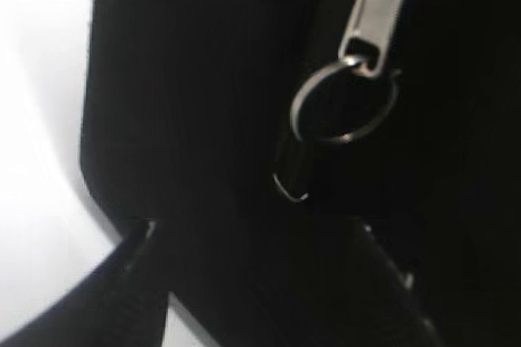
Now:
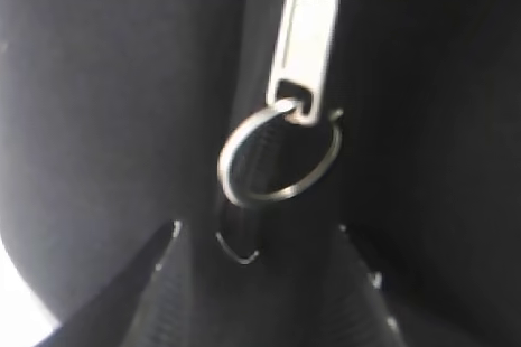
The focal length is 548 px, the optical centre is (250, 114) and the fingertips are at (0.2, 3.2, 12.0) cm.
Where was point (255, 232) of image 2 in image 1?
[308, 175]
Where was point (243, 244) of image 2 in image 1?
[295, 186]
